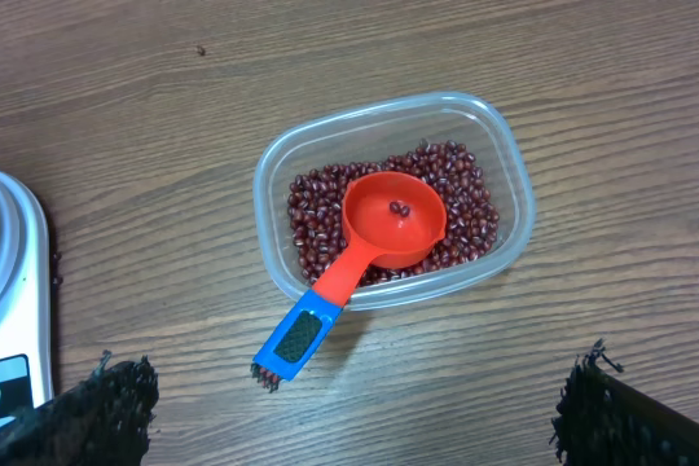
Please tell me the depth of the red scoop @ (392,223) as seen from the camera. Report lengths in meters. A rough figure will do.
Around 0.28 m.

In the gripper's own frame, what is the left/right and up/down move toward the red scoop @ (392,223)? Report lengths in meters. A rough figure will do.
Aligning the claw with the red scoop @ (392,223) in the tool frame takes 0.02 m right and 0.04 m down.

